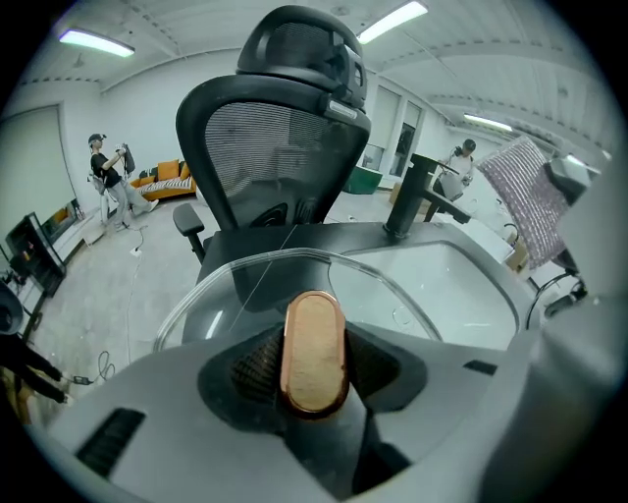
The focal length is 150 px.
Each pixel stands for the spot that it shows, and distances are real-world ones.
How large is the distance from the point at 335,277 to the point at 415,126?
5.05 meters

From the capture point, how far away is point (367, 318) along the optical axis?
0.559ft

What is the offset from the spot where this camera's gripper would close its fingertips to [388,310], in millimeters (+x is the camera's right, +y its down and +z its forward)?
(95, 31, 74)

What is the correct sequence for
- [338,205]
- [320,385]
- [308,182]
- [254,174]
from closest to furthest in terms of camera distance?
[320,385] < [254,174] < [308,182] < [338,205]

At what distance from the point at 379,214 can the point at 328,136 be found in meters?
2.43

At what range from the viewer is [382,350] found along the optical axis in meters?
0.07

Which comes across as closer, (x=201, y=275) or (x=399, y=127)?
(x=201, y=275)

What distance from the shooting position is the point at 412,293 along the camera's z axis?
218 mm

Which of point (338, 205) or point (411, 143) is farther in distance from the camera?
point (411, 143)

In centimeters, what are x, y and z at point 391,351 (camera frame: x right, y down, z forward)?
(4.0, 5.2, 6.2)

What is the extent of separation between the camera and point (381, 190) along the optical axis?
360.8cm

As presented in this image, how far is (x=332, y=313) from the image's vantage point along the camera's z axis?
0.10 meters

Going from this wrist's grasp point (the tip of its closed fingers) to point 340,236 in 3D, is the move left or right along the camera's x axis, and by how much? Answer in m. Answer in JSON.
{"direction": "right", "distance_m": 0.048}

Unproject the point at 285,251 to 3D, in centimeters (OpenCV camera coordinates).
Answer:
(-4.7, 0.1, 24.1)

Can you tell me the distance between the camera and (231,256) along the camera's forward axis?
0.709ft

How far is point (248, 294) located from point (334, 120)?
34.5 cm

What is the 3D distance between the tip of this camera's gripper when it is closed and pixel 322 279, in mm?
100

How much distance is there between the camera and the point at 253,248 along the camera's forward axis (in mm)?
239

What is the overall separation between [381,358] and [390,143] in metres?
4.54

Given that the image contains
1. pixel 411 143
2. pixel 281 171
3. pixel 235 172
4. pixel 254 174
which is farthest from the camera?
pixel 411 143

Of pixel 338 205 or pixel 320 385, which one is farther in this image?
pixel 338 205

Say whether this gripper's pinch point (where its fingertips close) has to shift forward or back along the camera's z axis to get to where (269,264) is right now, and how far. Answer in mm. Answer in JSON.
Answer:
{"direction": "forward", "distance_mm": 105}

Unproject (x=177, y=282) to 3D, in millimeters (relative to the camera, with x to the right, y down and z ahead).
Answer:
(-1145, 271, 968)

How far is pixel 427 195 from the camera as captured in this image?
237 millimetres

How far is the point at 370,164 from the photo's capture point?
11.312 ft

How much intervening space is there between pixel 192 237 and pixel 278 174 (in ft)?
1.24

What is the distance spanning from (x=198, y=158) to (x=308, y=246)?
0.735ft
